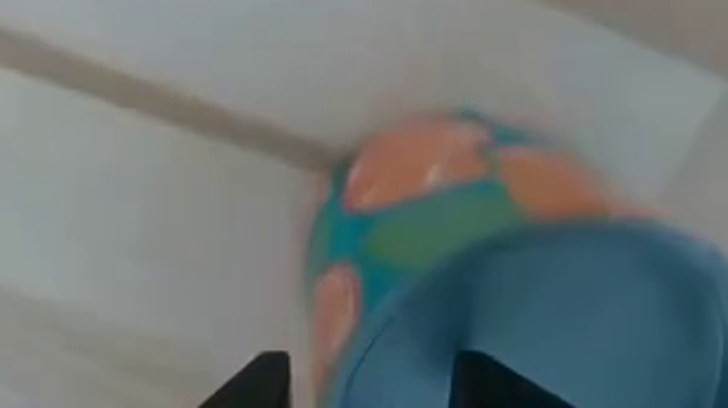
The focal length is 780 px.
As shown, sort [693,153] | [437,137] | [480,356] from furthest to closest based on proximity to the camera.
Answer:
[693,153] > [437,137] > [480,356]

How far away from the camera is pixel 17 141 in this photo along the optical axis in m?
0.148

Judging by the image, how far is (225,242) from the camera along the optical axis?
0.161m

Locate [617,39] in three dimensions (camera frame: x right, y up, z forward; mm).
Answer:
(48, 31, 155)

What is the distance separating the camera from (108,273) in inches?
6.31

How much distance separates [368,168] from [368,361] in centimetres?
4.8

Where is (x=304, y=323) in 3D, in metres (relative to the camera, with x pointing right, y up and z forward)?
(-0.014, -0.027, 0.170)

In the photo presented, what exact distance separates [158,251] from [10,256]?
0.031 metres

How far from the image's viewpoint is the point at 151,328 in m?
0.166

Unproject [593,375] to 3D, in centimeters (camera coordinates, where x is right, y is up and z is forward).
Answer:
(3.3, -2.5, 11.5)

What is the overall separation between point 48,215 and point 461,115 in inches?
3.38

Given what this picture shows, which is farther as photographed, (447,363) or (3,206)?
(3,206)

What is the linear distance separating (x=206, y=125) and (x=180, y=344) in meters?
0.051

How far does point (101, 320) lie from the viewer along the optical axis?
0.164 meters

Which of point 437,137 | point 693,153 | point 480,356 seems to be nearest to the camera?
point 480,356

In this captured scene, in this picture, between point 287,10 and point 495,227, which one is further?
point 287,10

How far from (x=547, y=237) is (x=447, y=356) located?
0.072 feet

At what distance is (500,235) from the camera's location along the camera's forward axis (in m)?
0.104

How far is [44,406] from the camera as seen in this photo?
6.71 inches

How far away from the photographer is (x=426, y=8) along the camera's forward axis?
149 mm

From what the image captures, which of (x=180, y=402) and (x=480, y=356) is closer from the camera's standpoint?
(x=480, y=356)

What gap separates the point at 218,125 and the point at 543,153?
61 mm

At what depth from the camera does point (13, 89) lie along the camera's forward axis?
144 millimetres
